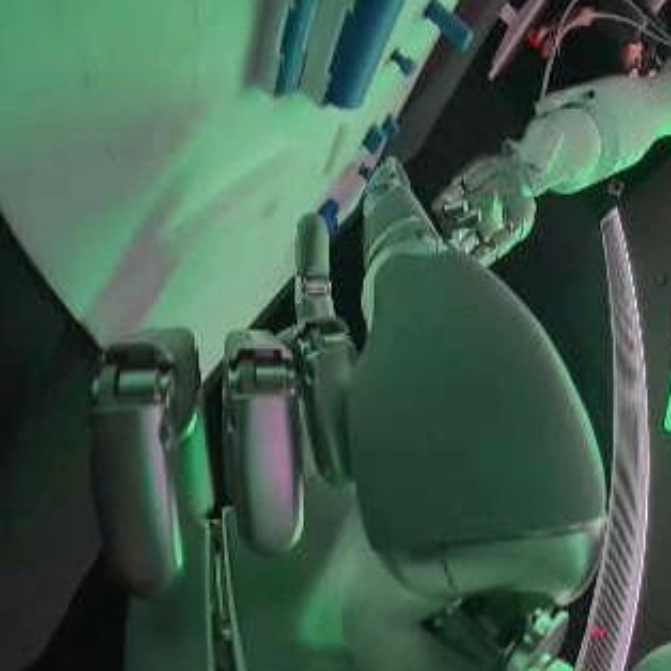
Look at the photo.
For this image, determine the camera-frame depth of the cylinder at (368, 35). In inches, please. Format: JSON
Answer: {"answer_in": 4.2}
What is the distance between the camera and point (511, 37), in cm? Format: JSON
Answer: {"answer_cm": 98.8}
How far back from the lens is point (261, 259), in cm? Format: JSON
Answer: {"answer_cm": 26.9}
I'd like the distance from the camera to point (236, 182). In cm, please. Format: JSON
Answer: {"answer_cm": 15.6}
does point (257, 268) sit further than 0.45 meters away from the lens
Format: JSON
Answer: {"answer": false}
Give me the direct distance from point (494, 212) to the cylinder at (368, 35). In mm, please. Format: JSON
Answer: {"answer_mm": 276}
